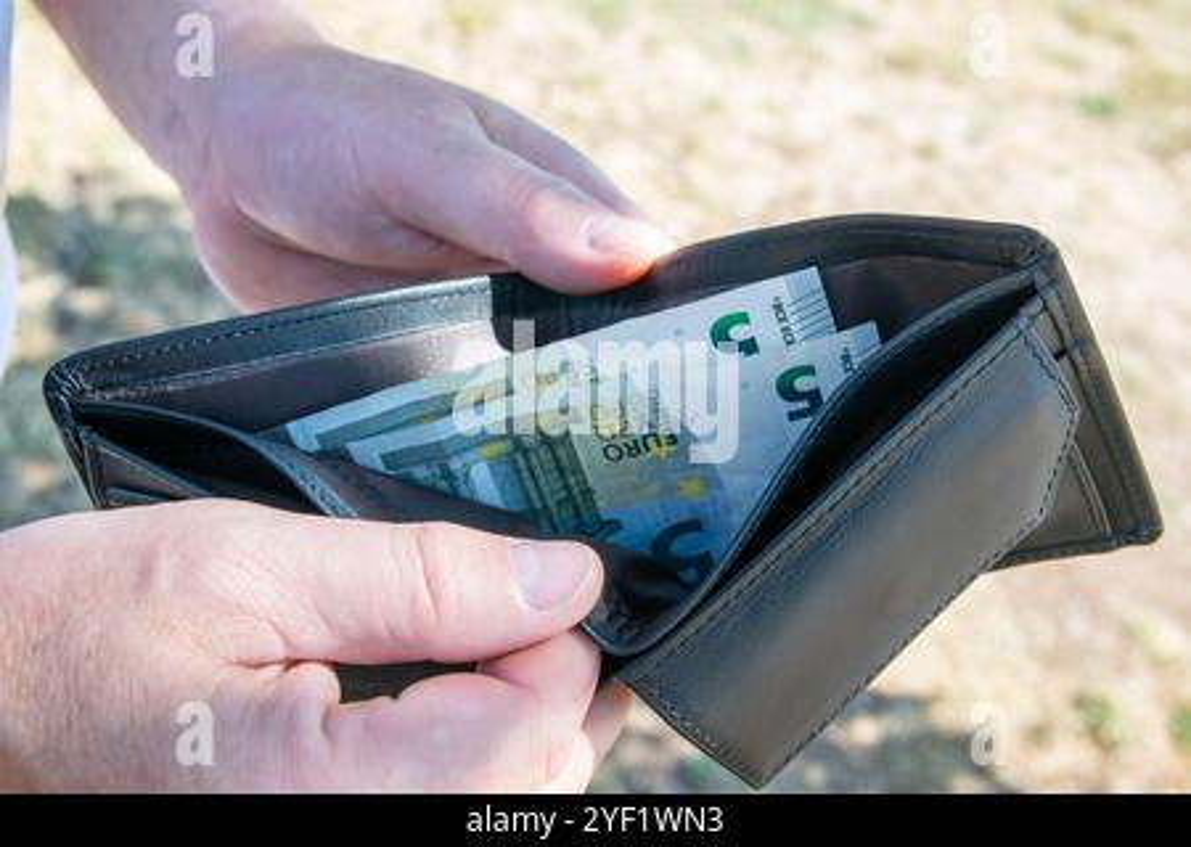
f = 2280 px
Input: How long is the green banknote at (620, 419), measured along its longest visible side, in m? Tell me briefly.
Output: Lengthwise, the green banknote at (620, 419) comes in at around 0.115 m.
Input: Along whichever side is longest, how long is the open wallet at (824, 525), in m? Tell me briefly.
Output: The longest side of the open wallet at (824, 525) is approximately 0.193 m.
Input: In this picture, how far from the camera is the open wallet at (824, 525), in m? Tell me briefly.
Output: Seen from the camera, the open wallet at (824, 525) lies at a depth of 0.388 m.
